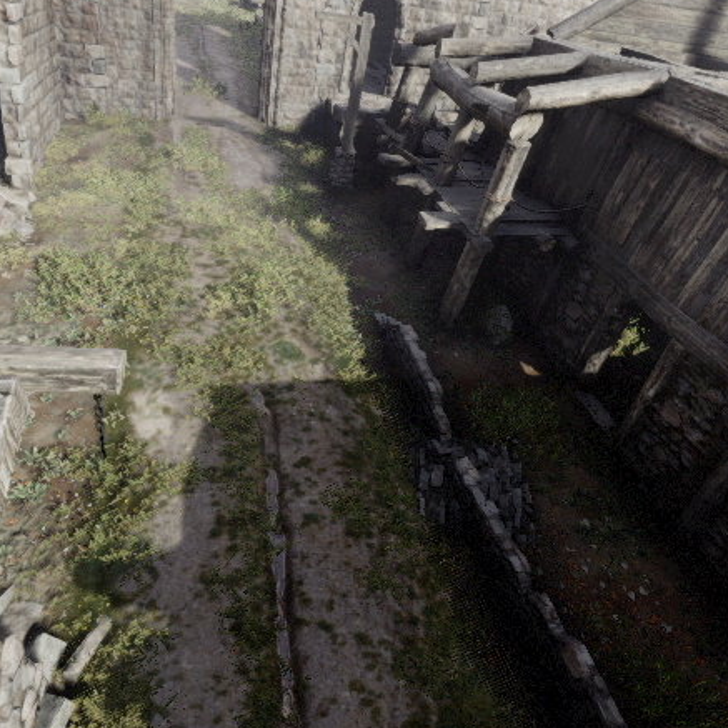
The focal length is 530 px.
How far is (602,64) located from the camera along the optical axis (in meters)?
10.3

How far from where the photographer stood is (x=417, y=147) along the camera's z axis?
13567 millimetres

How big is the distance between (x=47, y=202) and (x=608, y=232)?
12.5 m

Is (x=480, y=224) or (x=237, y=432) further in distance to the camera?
(x=480, y=224)

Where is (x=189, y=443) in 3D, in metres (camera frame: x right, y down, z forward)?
(-2.73, 1.20, 8.20)

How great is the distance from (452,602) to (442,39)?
1148 centimetres

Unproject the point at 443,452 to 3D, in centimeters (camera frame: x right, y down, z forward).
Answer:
(122, 134, 877)

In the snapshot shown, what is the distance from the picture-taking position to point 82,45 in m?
14.9

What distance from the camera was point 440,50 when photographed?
11.9 m

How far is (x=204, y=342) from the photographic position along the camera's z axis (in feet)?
32.5

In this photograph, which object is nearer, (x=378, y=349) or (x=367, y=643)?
(x=367, y=643)

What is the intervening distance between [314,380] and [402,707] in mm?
5023

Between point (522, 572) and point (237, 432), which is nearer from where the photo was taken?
point (522, 572)

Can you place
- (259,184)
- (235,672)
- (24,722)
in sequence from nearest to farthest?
(24,722) → (235,672) → (259,184)

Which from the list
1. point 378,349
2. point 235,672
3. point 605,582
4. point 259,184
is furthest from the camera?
point 259,184

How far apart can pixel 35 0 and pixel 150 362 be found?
1114cm

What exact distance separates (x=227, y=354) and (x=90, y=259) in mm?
3684

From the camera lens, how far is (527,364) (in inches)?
457

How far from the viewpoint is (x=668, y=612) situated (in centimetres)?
816

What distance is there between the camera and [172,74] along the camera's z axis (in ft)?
54.6

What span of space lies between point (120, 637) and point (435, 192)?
32.5 feet

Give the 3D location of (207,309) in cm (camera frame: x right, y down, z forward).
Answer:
(-323, -116, 1061)

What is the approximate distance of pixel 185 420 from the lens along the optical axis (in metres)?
8.46
